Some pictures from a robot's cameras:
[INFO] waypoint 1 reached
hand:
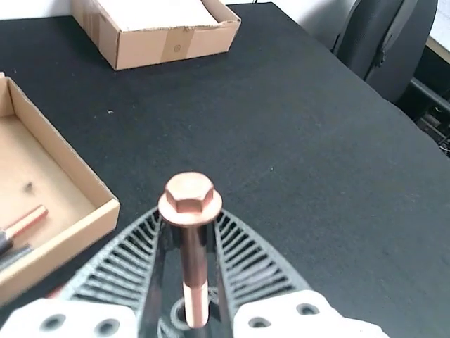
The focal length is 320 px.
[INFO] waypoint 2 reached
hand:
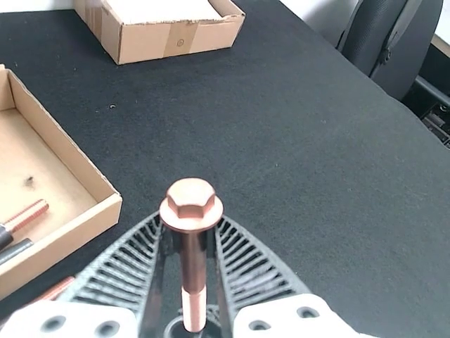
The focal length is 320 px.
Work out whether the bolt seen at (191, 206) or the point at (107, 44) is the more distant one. The point at (107, 44)
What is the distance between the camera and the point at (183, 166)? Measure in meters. 0.311 meters
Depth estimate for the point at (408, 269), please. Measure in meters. 0.297 meters
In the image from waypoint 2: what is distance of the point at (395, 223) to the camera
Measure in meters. 0.332 meters
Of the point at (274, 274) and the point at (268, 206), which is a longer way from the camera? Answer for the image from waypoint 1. The point at (268, 206)
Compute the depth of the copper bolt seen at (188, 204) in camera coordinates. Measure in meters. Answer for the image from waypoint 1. 0.109 meters
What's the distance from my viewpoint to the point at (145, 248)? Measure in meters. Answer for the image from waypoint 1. 0.100 meters
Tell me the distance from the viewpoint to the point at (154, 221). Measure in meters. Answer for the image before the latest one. 0.113 meters
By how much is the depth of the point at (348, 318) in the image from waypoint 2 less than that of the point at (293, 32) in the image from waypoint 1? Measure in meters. 0.326 meters
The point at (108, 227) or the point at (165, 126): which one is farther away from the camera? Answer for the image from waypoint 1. The point at (165, 126)
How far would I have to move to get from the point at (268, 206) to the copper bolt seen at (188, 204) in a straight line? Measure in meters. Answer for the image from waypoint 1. 0.207 meters
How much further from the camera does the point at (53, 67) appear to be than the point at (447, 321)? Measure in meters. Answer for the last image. 0.088 meters
